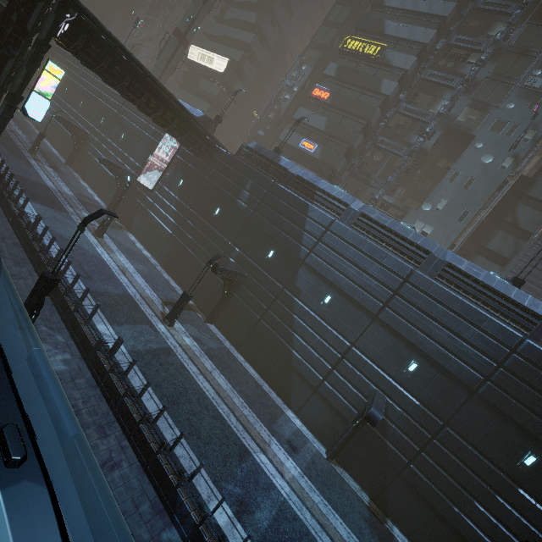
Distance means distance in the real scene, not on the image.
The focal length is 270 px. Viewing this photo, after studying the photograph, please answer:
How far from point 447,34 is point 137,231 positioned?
3795 centimetres

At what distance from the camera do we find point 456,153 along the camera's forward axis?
31172 mm

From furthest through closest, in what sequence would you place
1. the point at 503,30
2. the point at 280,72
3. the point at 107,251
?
the point at 280,72
the point at 503,30
the point at 107,251

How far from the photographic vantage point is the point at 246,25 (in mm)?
43062

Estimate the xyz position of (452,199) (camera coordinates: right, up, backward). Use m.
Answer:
(18.10, 7.13, -27.00)

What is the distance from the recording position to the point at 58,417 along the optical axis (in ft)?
14.3

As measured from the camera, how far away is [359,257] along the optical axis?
17.5 metres

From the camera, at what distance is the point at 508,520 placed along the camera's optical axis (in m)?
12.7

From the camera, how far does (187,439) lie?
1104 centimetres

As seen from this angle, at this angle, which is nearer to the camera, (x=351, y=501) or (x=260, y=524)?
(x=260, y=524)

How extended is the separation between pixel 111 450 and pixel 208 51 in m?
54.0

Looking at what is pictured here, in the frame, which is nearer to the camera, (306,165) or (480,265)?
(480,265)

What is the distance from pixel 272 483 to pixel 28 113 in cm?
2252

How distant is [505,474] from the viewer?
1327 cm

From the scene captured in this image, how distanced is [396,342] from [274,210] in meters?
12.5

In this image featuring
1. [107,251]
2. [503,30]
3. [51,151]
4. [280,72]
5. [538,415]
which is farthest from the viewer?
[280,72]

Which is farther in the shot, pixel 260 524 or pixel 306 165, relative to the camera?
pixel 306 165

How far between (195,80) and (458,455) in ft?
184

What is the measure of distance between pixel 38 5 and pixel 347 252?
66.8ft

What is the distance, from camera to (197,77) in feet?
147

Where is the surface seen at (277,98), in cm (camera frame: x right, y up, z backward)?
(86, 2323, -3653)

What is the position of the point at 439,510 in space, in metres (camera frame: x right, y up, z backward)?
(8.58, -12.15, -13.77)

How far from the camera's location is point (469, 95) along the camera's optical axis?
27.9 m
